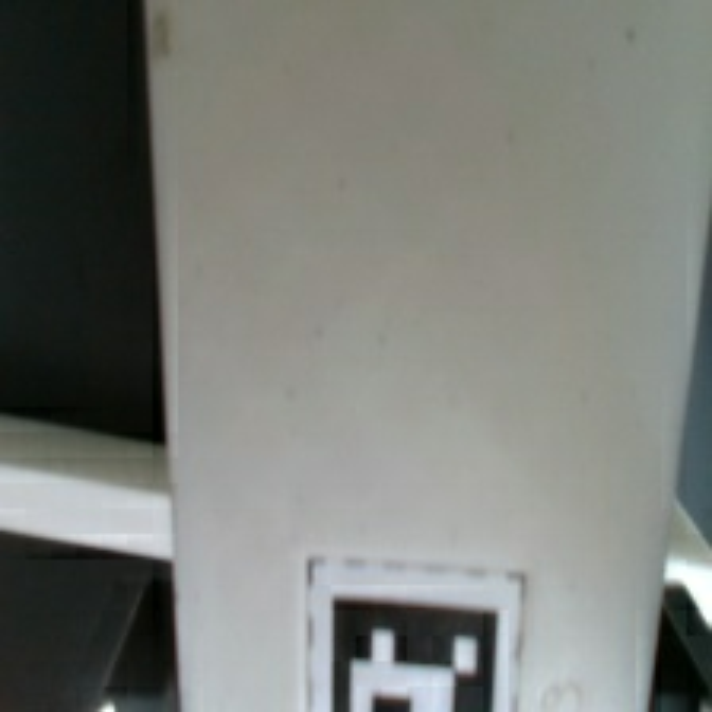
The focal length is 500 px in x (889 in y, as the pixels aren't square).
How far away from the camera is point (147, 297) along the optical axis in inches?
9.93

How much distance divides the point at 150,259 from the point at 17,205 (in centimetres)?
6.1

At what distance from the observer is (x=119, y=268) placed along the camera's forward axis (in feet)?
0.817

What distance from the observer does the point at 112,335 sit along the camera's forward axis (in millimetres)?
255

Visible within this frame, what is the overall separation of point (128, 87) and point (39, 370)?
0.308 ft

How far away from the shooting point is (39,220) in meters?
0.240

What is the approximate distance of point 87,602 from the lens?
0.917 ft

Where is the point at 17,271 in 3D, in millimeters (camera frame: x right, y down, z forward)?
(-166, -21, 243)

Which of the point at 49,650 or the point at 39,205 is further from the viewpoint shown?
the point at 49,650

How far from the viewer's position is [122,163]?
239 millimetres

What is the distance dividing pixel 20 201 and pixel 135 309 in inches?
2.25

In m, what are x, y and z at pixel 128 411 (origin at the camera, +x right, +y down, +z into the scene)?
(-0.121, 0.018, 0.262)

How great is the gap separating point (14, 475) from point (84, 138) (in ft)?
0.299

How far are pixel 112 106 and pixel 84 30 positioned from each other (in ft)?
0.070

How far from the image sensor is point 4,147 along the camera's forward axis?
23.3 cm

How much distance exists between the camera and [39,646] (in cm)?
28.4

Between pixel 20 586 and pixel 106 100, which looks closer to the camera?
pixel 106 100

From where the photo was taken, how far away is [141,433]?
0.264 meters

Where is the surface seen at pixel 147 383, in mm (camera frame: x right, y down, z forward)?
(-110, 10, 260)

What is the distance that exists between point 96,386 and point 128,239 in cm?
4.8
